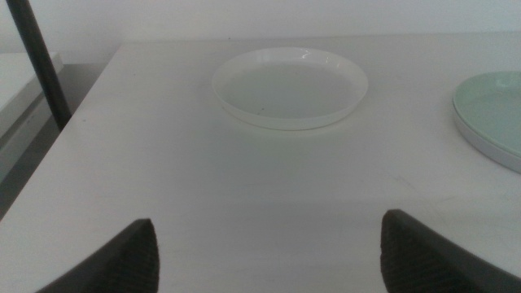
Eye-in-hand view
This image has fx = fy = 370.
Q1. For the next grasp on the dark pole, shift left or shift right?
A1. Left

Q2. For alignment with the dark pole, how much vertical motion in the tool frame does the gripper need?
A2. Up: 1.9 centimetres

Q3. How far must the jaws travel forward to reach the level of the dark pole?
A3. 28.4 centimetres

